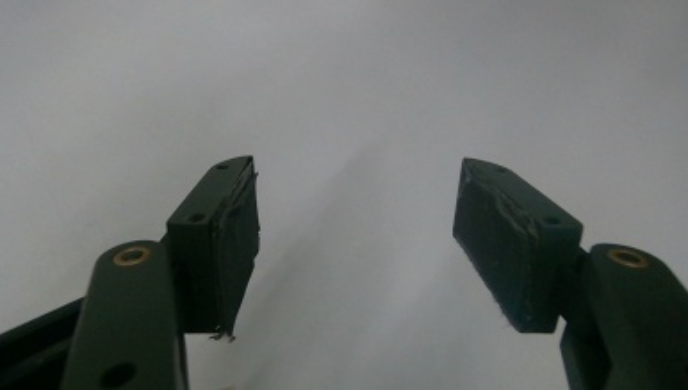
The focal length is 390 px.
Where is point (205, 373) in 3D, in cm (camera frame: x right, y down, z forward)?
(-4.6, 6.0, 12.7)

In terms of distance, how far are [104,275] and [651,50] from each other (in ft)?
0.88

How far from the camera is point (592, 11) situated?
0.21 m

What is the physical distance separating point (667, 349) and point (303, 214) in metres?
0.12

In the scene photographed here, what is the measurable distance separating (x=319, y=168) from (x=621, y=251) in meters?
0.11

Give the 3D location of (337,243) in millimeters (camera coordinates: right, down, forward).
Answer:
(-3, 19, 150)

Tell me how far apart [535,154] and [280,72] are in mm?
121

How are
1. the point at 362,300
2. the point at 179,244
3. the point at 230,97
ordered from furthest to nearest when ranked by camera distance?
the point at 230,97
the point at 362,300
the point at 179,244

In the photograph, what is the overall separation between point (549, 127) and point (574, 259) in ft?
0.41

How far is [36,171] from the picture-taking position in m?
0.14

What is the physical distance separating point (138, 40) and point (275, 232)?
0.11 metres

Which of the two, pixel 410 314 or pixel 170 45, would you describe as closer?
pixel 410 314

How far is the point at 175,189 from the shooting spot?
14.8cm

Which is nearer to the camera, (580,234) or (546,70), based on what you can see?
(580,234)

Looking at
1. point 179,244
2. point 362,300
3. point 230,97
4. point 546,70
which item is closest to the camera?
point 179,244

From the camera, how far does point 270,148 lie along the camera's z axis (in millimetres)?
160

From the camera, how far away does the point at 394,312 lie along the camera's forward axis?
0.14 m

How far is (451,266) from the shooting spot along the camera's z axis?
0.15 metres

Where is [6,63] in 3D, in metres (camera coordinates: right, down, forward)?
(-0.143, -0.056, 0.157)

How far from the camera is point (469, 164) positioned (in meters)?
0.11

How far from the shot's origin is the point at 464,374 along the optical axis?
139 mm

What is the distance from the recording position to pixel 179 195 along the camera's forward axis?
0.15 metres

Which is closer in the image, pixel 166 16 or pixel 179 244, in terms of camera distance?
pixel 179 244
